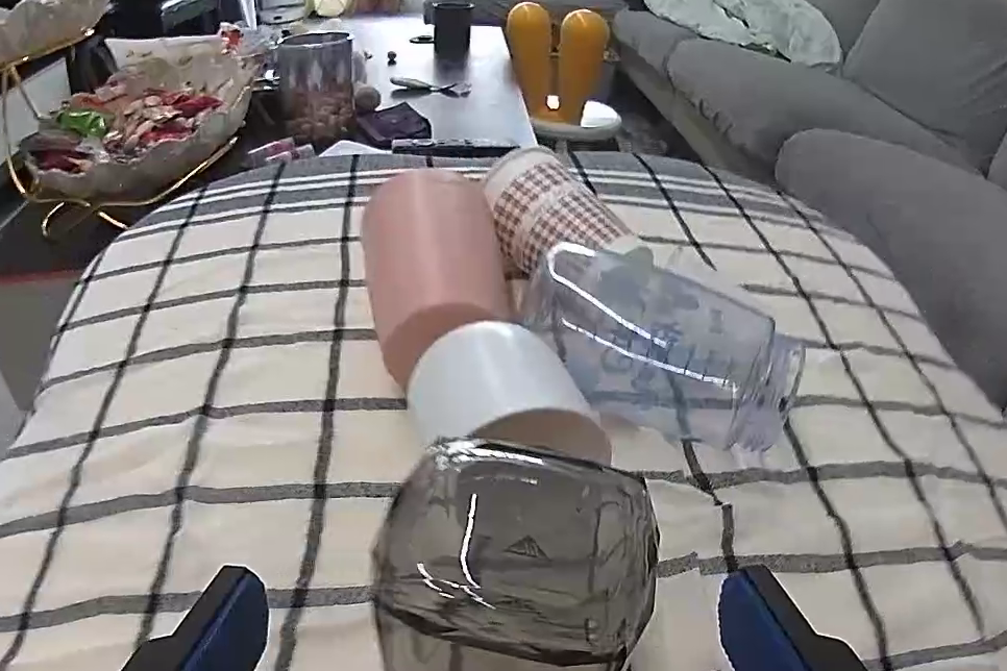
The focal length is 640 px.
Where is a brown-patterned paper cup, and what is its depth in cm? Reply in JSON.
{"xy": [538, 203], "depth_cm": 34.0}
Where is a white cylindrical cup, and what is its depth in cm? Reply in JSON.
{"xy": [491, 377], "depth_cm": 22.2}
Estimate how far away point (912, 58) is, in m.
1.29
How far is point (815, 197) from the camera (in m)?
0.96
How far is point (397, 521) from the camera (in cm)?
14.1
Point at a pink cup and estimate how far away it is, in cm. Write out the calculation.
Position in the image: (427, 227)
Edges: (368, 286), (501, 259)
Span in pixels = √((501 - 368)² + (286 - 259)²) = 136 px
True span ≈ 6.4 cm
Depth = focal length · true span / span in pixels = 640 · 6.4 / 136 = 30.1 cm
